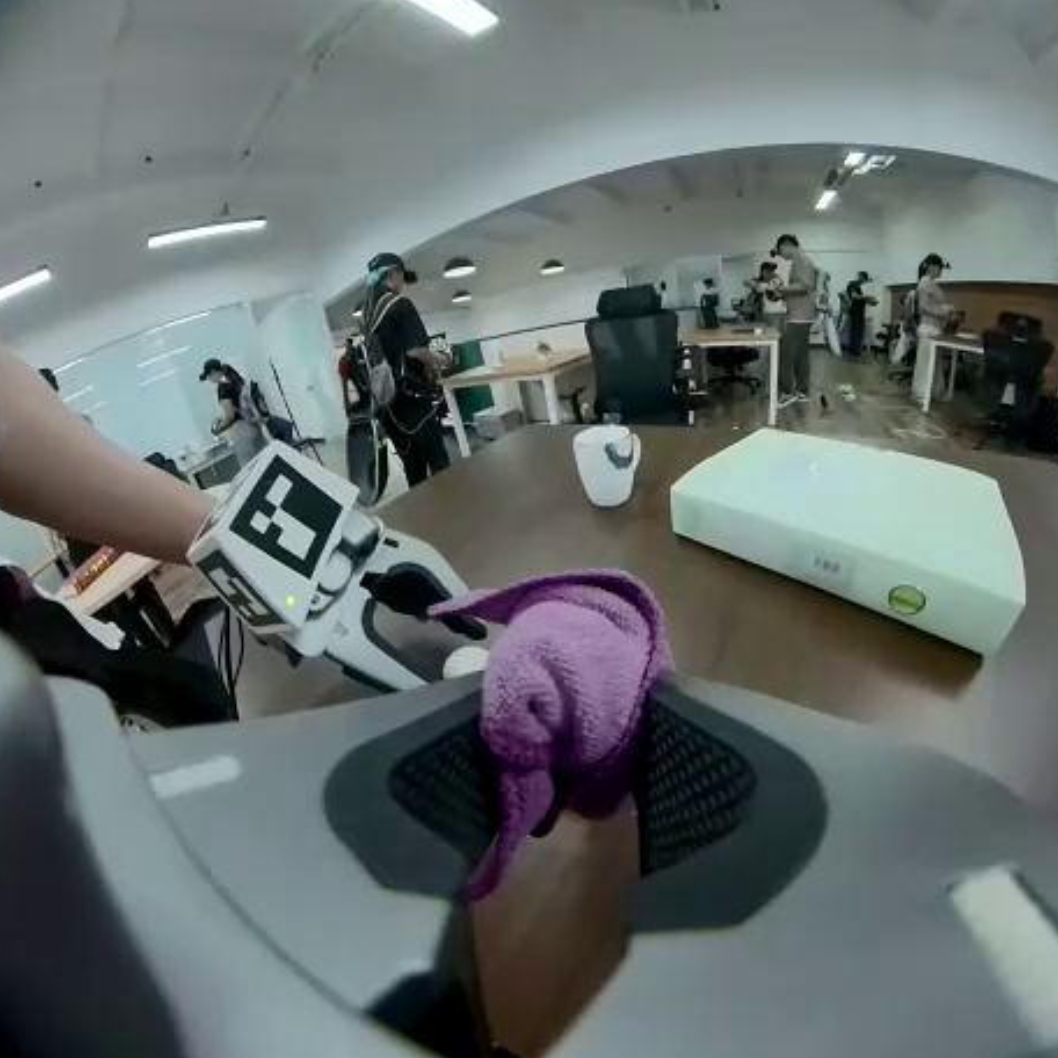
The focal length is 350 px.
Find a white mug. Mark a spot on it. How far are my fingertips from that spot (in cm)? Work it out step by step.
Where the fingertips would meet: at (561, 663), depth: about 10.7 cm
White mug: at (604, 465), depth: about 43.8 cm
Ahead = object depth - fingertip depth = 43.8 - 10.7 = 33.1 cm
Right of the fingertips: about 3.3 cm
Down from the fingertips: about -9.4 cm
Total distance = sqrt(ahead^2 + right^2 + down^2) = sqrt(33.1^2 + 3.3^2 + (-9.4)^2) = 34.6 cm
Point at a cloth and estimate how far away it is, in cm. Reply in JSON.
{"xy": [569, 683], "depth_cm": 8.0}
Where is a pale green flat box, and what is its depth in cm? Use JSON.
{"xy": [852, 530], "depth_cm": 24.7}
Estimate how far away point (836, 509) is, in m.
0.28
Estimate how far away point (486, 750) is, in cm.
7.8
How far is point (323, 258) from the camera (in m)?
3.56
